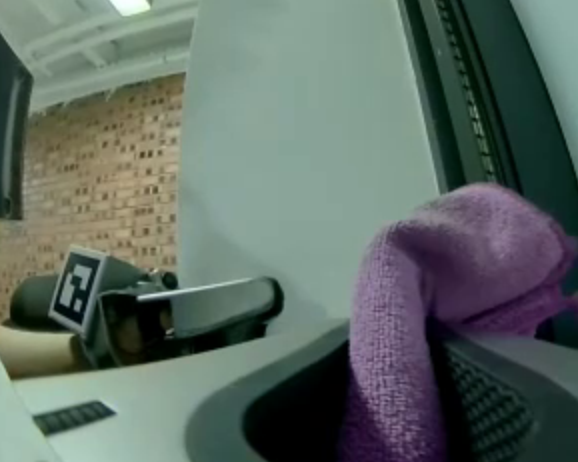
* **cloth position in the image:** (425, 361)
